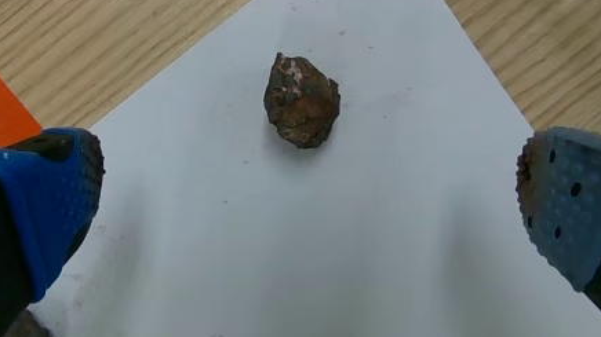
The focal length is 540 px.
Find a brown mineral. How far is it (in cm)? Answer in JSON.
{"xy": [302, 101], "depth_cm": 14.0}
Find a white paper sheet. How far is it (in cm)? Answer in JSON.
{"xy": [277, 310], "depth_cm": 16.7}
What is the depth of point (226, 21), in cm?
15.6
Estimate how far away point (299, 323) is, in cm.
16.8
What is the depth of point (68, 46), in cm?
15.2
